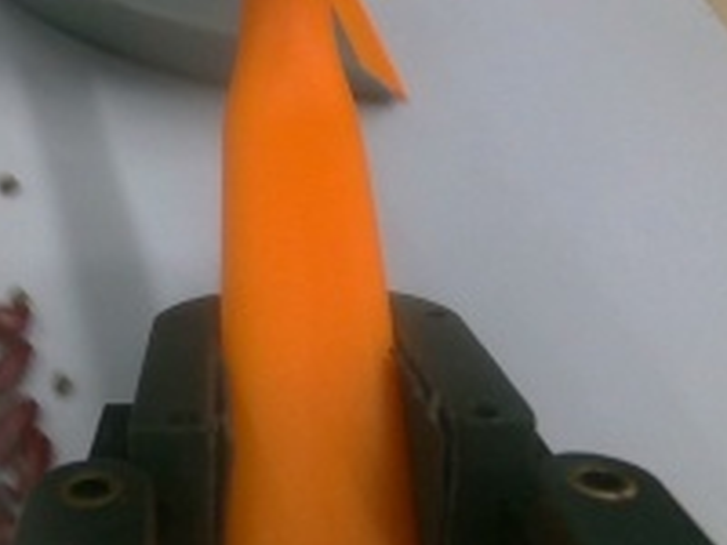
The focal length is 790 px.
> How much distance separates the camera from the spot at x=517, y=161 in inches? Reply in plain English.
The depth at the spot at x=517, y=161 is 10.3in.
> How far does the spot at x=27, y=45 lie from the point of view of this shot in inches? Reply in plain English.
From where the picture was taken, the spot at x=27, y=45 is about 8.7in away.
> distance the spot at x=517, y=161 and the spot at x=601, y=259
Measure in inches. Reply in plain English.
Going straight from the spot at x=517, y=161 to the spot at x=601, y=259 covers 1.6in.
> Along the viewing direction, how far away is the spot at x=601, y=259 in inches? Reply in plain English.
The camera sees the spot at x=601, y=259 at a depth of 9.7in.
> Which has the larger distance to the camera, the spot at x=561, y=70 or the spot at x=49, y=357? Reply in plain English.
When the spot at x=561, y=70 and the spot at x=49, y=357 are compared by camera distance, the farther is the spot at x=561, y=70.
> Range to the spot at x=478, y=227 in inches? Reply in plain English.
From the viewpoint of this photo, the spot at x=478, y=227 is 9.4in away.
> How far away does the spot at x=605, y=394 sit from the point where this was shot in inches? Reply in plain English.
Along the camera's viewing axis, the spot at x=605, y=394 is 8.5in out.
> Roughly how far is the spot at x=478, y=227 from the spot at x=27, y=45 in the actual scene in inches? Reply in plain English.
Between the spot at x=478, y=227 and the spot at x=27, y=45, the distance is 5.6in.
